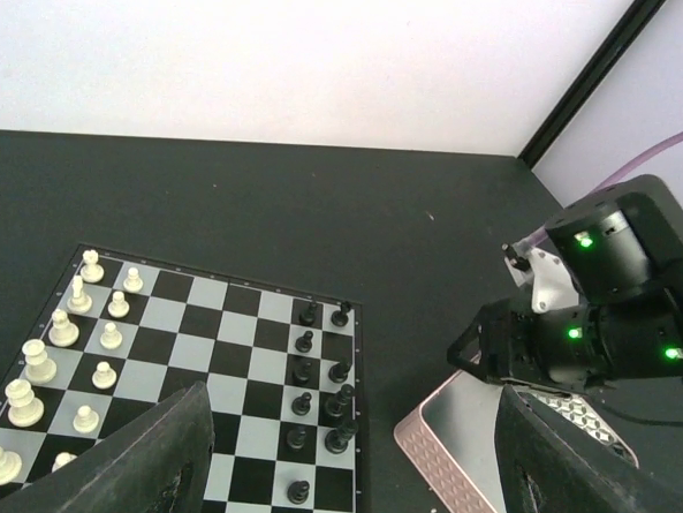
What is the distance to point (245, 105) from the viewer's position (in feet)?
1.96

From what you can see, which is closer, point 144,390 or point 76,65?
point 144,390

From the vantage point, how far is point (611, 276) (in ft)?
0.86

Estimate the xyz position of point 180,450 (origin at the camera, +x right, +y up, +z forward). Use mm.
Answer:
(-28, -34, 80)

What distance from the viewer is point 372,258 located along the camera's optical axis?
1.794 feet

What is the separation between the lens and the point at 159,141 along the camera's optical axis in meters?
0.56

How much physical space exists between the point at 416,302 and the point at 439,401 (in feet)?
0.40

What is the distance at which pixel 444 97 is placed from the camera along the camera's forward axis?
70.8cm

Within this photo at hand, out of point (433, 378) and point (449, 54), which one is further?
point (449, 54)

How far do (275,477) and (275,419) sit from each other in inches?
1.77

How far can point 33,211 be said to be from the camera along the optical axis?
1.437 feet

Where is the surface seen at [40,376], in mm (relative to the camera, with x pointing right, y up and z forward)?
(-215, -86, 325)

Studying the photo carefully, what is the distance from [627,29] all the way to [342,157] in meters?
0.51

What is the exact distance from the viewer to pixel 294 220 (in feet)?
1.79

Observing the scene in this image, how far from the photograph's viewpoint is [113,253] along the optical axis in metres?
0.42

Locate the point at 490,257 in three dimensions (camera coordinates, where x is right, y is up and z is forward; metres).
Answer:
(0.208, -0.002, 0.626)

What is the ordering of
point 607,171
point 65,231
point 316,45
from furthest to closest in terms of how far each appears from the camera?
1. point 607,171
2. point 316,45
3. point 65,231

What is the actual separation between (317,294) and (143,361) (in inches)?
6.88

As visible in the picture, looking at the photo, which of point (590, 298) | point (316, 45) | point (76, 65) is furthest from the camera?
point (316, 45)

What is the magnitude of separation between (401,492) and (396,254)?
27.9 cm

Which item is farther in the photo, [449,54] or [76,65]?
[449,54]

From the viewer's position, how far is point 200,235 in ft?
1.59

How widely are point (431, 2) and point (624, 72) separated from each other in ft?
1.29
